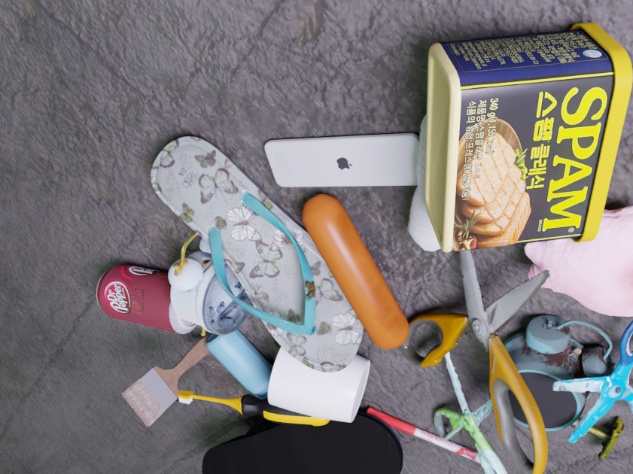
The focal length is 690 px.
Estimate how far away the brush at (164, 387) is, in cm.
76.5
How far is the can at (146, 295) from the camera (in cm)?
77.3
